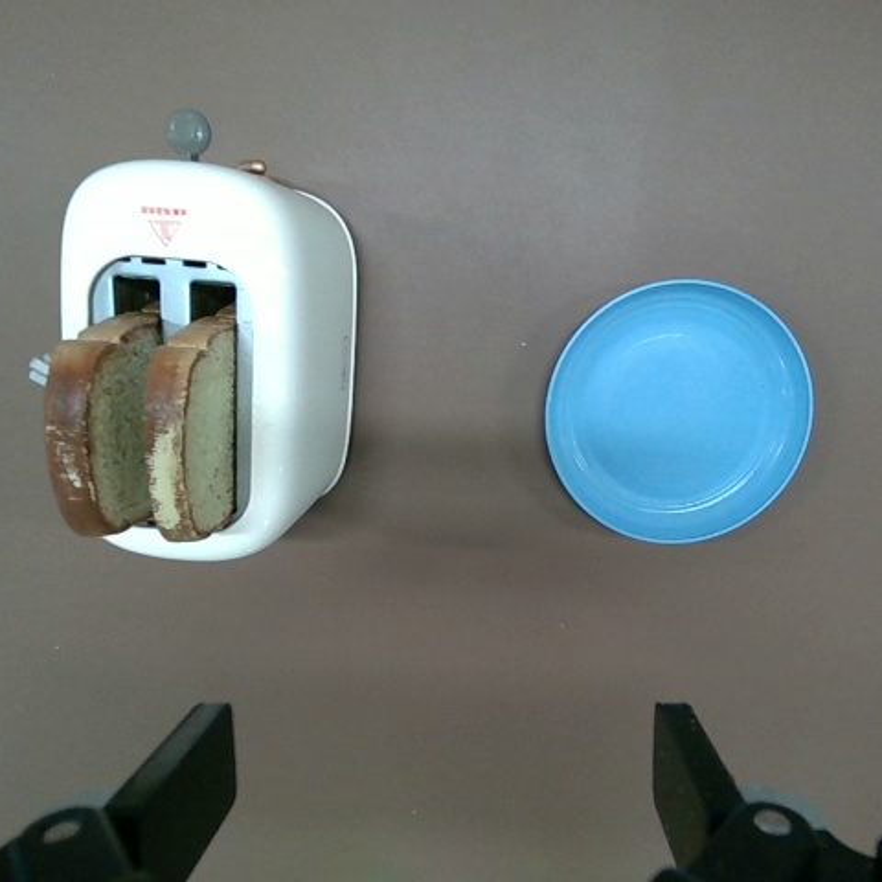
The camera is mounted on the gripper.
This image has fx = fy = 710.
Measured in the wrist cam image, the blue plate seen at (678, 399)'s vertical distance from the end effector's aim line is 0.066 m up.
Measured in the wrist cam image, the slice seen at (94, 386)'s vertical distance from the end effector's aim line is 0.076 m up.
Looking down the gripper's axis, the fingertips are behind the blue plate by 0.388 m.
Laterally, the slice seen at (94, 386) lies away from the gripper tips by 0.172 m to the left.
